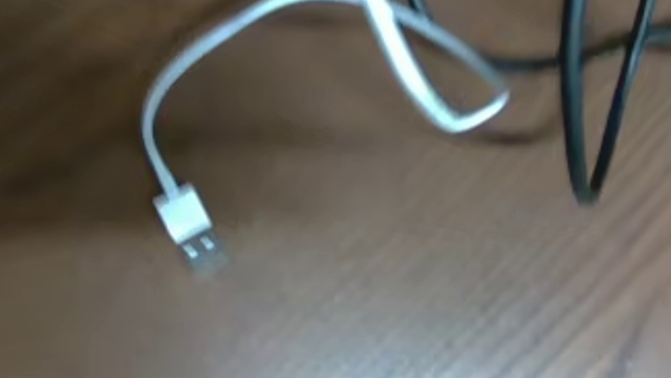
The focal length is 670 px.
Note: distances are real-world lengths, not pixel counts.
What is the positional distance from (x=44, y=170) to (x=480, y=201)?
148 mm

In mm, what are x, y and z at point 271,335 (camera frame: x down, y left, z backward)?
(49, 21, -223)

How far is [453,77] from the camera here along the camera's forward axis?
243 mm

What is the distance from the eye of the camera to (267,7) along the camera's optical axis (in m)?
0.23

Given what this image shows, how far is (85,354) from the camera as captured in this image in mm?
212

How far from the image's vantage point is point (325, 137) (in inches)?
9.16

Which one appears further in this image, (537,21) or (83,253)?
(537,21)

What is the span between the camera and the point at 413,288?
233mm

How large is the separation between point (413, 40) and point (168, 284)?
4.74 inches

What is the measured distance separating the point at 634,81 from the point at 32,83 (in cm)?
21.7

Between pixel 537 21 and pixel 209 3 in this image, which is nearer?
pixel 209 3

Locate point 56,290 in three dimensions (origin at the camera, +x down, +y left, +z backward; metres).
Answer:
(0.032, 0.088, -0.212)

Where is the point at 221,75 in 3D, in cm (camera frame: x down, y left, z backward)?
(-3.8, 3.8, -22.8)

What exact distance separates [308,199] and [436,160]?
48 millimetres

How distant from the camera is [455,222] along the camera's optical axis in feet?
0.78

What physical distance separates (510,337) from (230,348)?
0.10m

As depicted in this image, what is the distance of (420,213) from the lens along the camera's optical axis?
0.24 metres

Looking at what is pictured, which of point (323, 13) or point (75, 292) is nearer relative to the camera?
point (75, 292)

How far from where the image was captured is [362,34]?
0.24m

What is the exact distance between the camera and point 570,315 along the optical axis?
0.24 m
